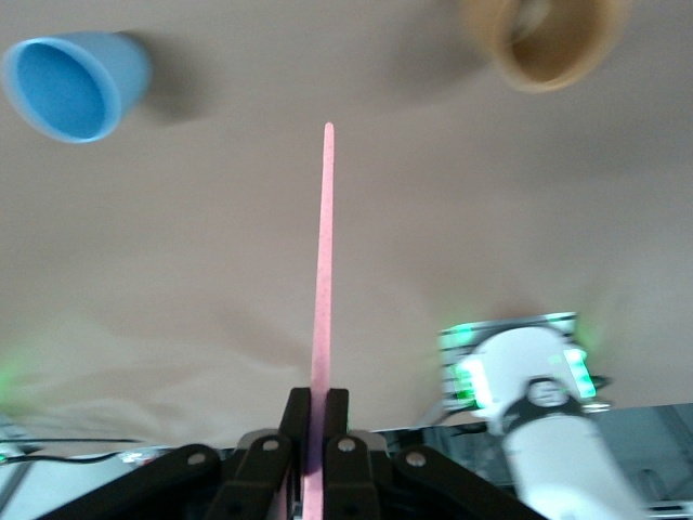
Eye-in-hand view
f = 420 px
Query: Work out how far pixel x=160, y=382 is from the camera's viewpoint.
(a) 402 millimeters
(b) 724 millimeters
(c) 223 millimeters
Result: (b) 724 millimeters
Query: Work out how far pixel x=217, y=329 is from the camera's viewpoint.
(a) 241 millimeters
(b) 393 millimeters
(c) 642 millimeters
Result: (c) 642 millimeters
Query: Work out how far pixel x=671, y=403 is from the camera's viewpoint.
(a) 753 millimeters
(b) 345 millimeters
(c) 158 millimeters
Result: (a) 753 millimeters
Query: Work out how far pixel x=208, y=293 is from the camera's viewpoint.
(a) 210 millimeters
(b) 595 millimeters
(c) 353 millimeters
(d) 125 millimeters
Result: (b) 595 millimeters
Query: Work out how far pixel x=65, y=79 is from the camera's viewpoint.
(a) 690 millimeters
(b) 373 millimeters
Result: (b) 373 millimeters
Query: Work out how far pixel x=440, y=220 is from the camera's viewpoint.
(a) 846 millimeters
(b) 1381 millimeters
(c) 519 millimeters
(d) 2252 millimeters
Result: (c) 519 millimeters
